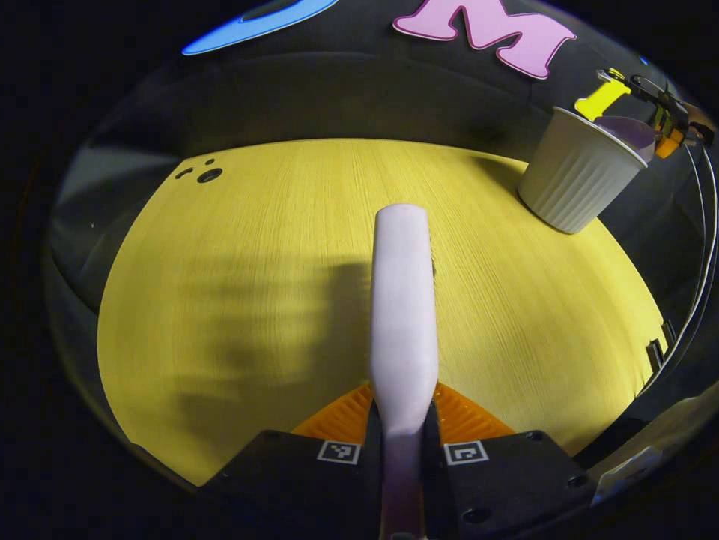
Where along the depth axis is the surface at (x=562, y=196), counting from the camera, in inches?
10.4 in, roughly.
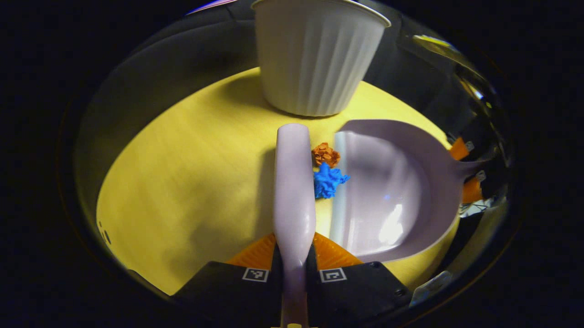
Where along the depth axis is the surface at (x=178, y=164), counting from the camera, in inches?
7.3 in, roughly.
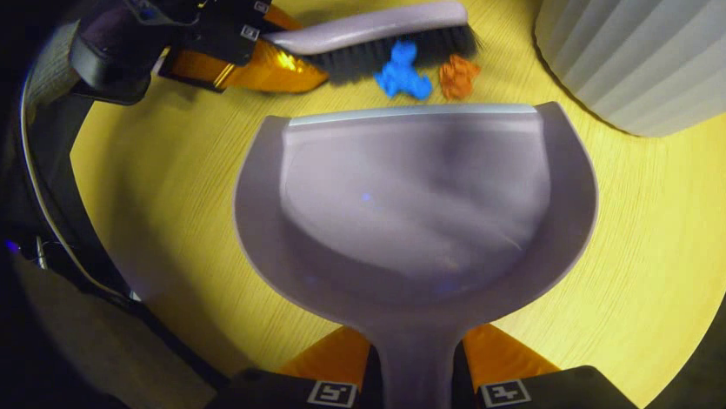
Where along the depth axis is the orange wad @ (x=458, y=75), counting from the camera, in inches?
7.2 in, roughly.
